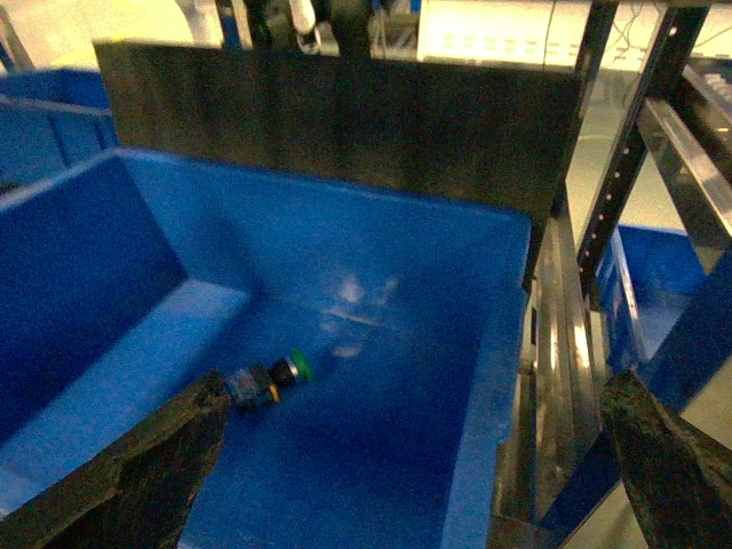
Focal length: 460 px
Estimate the camera's range to the surface at (378, 217). Around 17.3 in.
Quick sanity check: the surface at (428, 174) more than 9.4 in out from the camera? Answer yes or no. Yes
Depth to the surface at (185, 190), please. 20.2 in from the camera.
How far does the camera sit from the surface at (154, 141)? Depth: 20.3 in.
